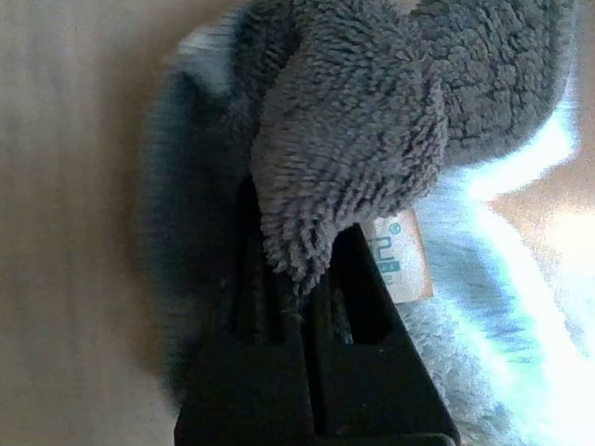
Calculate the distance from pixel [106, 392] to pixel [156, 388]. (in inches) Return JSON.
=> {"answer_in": 0.6}
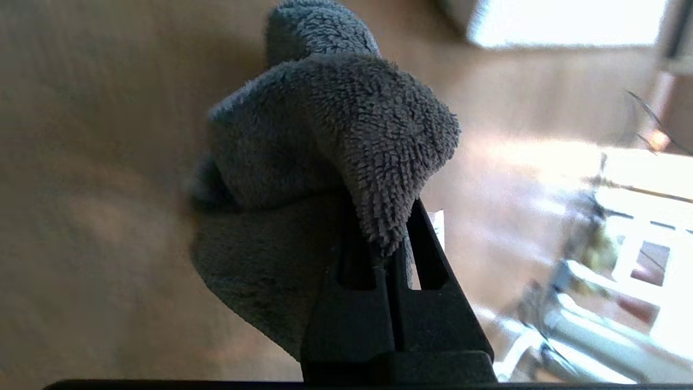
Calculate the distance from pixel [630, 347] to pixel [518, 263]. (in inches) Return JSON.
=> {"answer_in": 29.3}
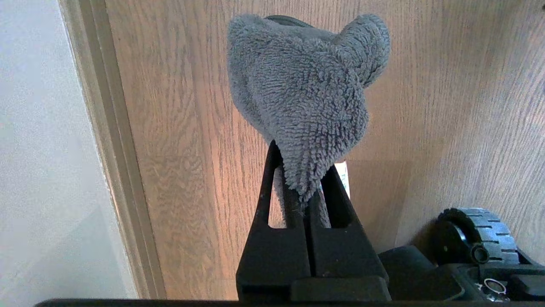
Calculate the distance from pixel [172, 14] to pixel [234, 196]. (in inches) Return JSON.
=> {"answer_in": 12.5}
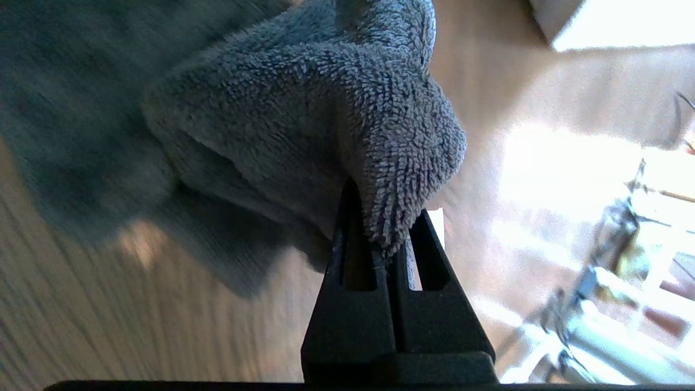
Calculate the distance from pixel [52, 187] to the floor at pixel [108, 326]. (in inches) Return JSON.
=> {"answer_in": 2.9}
